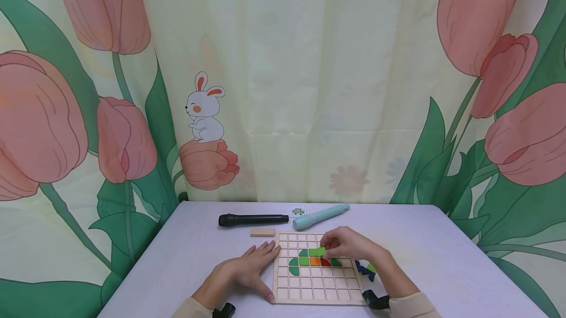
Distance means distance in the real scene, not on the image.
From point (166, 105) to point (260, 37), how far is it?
388 millimetres

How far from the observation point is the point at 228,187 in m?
0.828

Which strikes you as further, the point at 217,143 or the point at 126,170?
the point at 217,143

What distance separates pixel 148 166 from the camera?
660mm

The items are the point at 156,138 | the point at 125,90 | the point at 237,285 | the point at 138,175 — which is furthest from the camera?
the point at 156,138

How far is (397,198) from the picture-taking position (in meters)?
0.806

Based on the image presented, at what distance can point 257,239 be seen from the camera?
64.6 cm

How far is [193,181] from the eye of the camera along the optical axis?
2.544 ft

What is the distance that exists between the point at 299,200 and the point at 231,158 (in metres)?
0.333

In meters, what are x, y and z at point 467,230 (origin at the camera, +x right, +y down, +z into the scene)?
(0.617, 0.261, 0.679)

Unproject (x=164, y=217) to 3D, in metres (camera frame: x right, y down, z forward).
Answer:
(-0.411, 0.230, 0.729)

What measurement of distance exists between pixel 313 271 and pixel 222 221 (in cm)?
33.2

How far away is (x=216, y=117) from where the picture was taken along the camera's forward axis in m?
0.683

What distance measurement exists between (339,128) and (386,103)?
16.1cm

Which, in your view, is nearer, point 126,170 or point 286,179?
point 126,170

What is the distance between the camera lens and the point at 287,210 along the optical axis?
776 millimetres

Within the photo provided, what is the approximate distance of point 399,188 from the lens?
780mm

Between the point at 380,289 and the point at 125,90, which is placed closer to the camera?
the point at 380,289

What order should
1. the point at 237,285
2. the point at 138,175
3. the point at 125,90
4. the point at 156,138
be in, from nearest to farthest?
the point at 237,285 → the point at 125,90 → the point at 138,175 → the point at 156,138

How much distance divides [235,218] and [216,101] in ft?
1.403

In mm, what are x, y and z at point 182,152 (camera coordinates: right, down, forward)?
(-340, -25, 718)

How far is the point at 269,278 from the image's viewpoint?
53.6 cm

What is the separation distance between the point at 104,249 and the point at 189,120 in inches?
17.14
